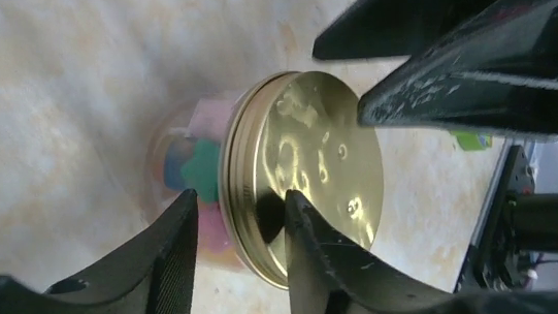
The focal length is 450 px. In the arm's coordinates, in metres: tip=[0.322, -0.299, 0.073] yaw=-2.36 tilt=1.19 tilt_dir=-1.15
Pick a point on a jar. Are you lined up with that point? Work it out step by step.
Jar: at (265, 140)
Spot straight below the gripper: (241, 201)
Offset right in the image ~ 0.001 m
Offset up in the image ~ 0.019 m
Image right, in the arm's axes = (cos(yaw), sin(yaw)) = (cos(-2.36), sin(-2.36)) = (-0.710, -0.704)
Image up, in the arm's axes = (-sin(yaw), cos(yaw)) = (0.704, -0.710)
Move = offset right * image right + offset up * image up = 0.001 * (-0.710, -0.704) + 0.019 * (0.704, -0.710) = (0.013, -0.014) m
Target = tip + move = (0.322, -0.299) + (0.013, -0.014) = (0.335, -0.313) m
Length of the move = sqrt(0.013**2 + (-0.014)**2) = 0.019 m
Lined up (within 0.02 m)? 0.019 < 0.02, so yes
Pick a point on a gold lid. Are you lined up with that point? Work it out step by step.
Gold lid: at (299, 148)
Spot straight below the gripper: (241, 201)
Offset right in the image ~ 0.016 m
Offset up in the image ~ 0.018 m
Image right, in the arm's axes = (cos(yaw), sin(yaw)) = (cos(-2.36), sin(-2.36)) = (-0.710, -0.704)
Image up, in the arm's axes = (-sin(yaw), cos(yaw)) = (0.704, -0.710)
Move = offset right * image right + offset up * image up = 0.016 * (-0.710, -0.704) + 0.018 * (0.704, -0.710) = (0.001, -0.024) m
Target = tip + move = (0.322, -0.299) + (0.001, -0.024) = (0.323, -0.323) m
Length of the move = sqrt(0.001**2 + (-0.024)**2) = 0.024 m
Lined up (within 0.02 m)? 0.024 >= 0.02, so no
